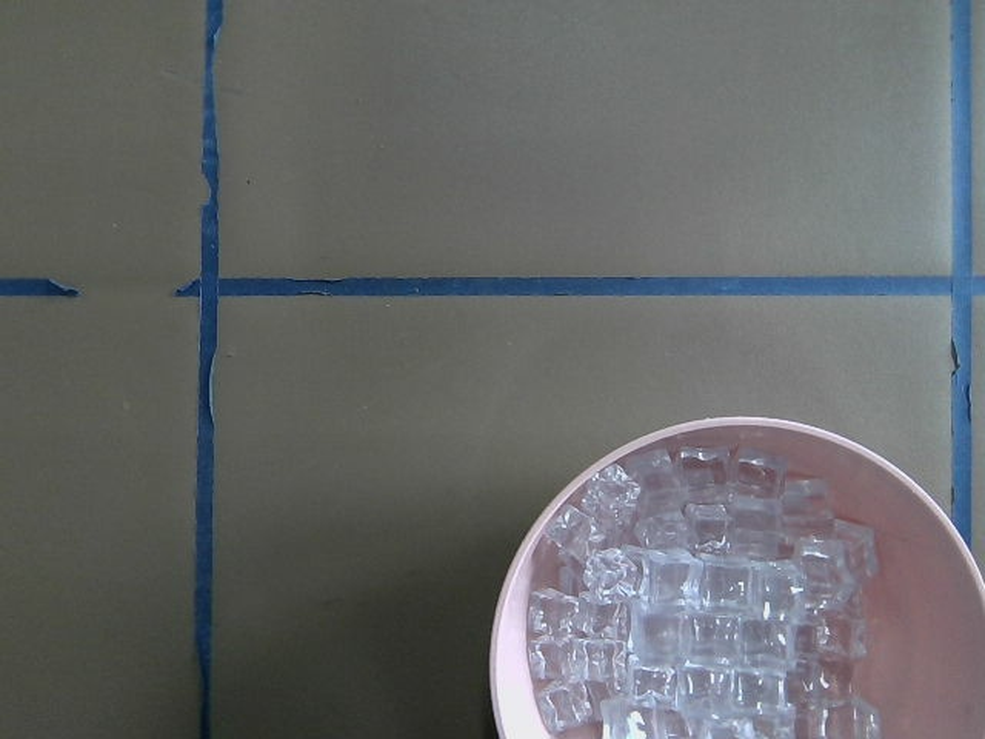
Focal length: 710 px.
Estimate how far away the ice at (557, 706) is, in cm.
33.3
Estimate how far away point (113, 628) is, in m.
0.392
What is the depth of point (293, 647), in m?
0.388
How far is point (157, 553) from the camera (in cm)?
39.2
